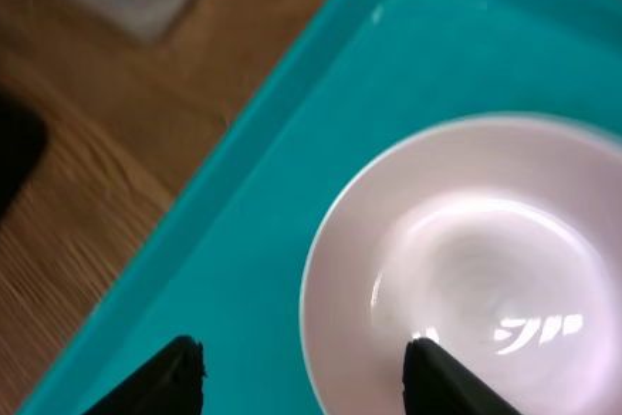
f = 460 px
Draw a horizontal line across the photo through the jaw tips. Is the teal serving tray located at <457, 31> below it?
no
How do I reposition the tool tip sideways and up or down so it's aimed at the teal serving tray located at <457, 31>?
2.7in to the right, then 2.0in up
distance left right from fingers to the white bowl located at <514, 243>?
3.0in to the right
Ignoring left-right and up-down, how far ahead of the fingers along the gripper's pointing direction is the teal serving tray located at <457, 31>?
5.8in
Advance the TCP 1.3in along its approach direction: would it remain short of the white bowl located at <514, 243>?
yes
